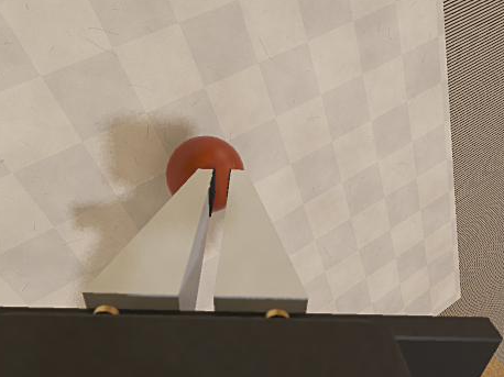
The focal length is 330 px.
The distance from the fingertips to the ball at (204, 158) is seventy-seven millimetres.
The gap between the jaw tips and point (315, 139) is about one hundred eighty-two millimetres.
To line the gripper up with point (319, 64) in its own frame, it must move seventeen millimetres up.
